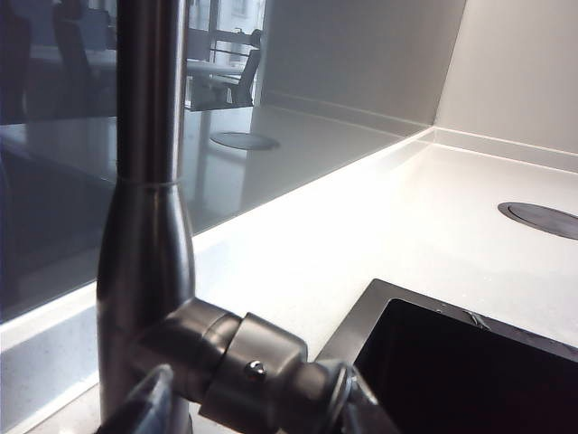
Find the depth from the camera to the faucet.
15.4 cm
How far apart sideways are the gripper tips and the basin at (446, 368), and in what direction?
Right: 14.0 cm
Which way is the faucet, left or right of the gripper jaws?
Left
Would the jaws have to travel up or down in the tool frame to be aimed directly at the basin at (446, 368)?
Down
